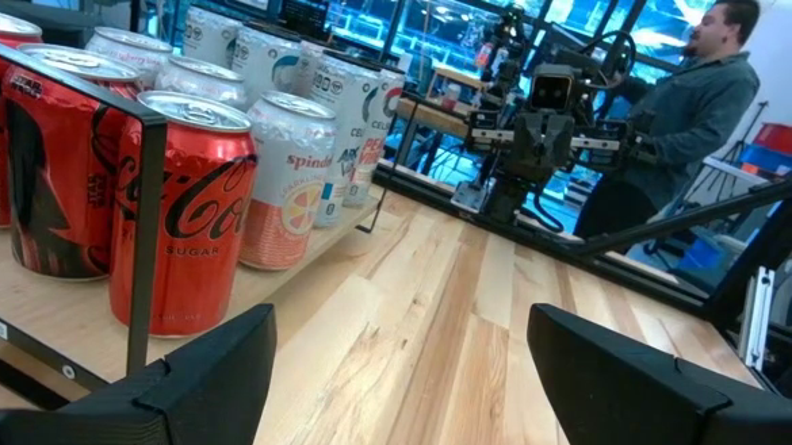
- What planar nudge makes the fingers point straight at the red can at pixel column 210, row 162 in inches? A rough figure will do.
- Left: 3 inches / up: 1 inch
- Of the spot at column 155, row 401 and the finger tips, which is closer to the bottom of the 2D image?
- The spot at column 155, row 401
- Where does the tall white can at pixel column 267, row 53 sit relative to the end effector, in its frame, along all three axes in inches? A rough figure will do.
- Left: 4 inches / up: 3 inches / forward: 12 inches
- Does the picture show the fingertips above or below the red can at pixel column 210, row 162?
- Below
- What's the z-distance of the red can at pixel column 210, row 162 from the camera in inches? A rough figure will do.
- 8 inches
